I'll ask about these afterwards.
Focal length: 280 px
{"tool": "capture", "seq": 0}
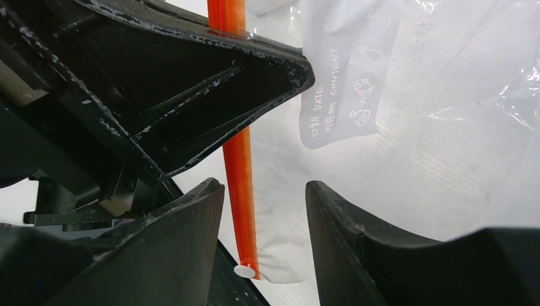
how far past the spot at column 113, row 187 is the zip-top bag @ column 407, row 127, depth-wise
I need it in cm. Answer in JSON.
{"value_cm": 17.8}
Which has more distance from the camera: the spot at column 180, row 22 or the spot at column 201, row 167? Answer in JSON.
{"value": "spot at column 201, row 167"}
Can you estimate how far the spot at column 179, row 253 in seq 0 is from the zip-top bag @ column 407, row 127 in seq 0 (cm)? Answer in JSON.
{"value_cm": 27.2}
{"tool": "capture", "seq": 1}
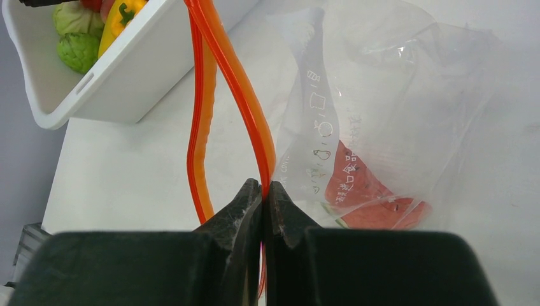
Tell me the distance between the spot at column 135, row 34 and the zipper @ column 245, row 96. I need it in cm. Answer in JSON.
{"value_cm": 27.4}
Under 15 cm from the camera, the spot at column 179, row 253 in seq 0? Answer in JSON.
{"value": true}
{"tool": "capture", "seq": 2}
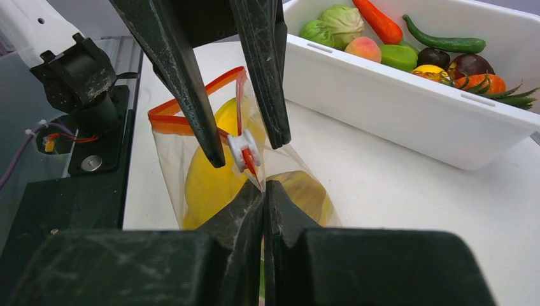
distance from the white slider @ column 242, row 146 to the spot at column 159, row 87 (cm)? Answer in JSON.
{"value_cm": 47.7}
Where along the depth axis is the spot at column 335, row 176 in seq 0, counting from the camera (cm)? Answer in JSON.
{"value_cm": 31.1}
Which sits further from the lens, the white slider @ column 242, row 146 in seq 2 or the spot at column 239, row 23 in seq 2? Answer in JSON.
{"value": "white slider @ column 242, row 146 in seq 2"}
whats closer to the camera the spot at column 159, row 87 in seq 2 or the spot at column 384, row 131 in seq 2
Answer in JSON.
{"value": "spot at column 384, row 131 in seq 2"}
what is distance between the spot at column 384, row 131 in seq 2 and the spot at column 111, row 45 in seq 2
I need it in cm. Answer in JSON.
{"value_cm": 61.8}
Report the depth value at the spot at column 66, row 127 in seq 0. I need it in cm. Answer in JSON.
{"value_cm": 9.9}
